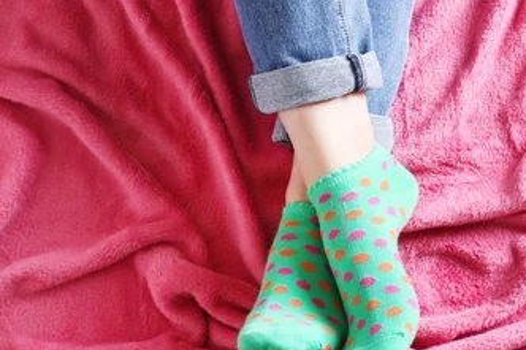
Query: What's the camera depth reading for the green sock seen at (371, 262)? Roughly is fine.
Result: 4 feet
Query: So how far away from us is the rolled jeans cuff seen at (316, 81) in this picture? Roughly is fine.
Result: 4 feet
